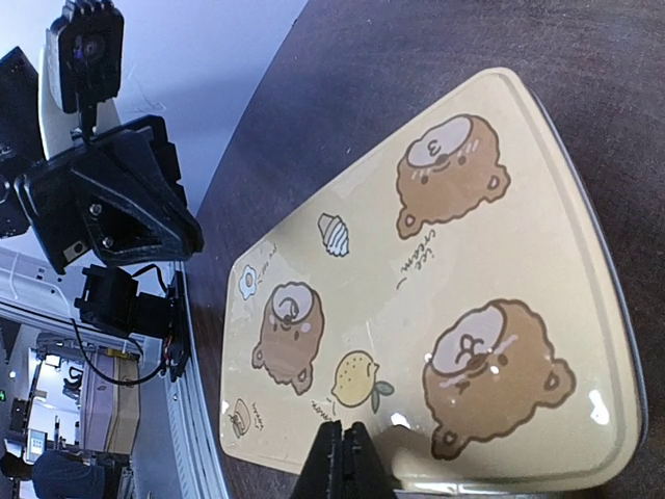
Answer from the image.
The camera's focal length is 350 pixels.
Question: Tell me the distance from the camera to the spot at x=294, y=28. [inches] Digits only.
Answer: 19.1

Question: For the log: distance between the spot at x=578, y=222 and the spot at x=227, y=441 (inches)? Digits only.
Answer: 7.1

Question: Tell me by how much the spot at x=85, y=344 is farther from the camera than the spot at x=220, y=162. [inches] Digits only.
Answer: 4.3

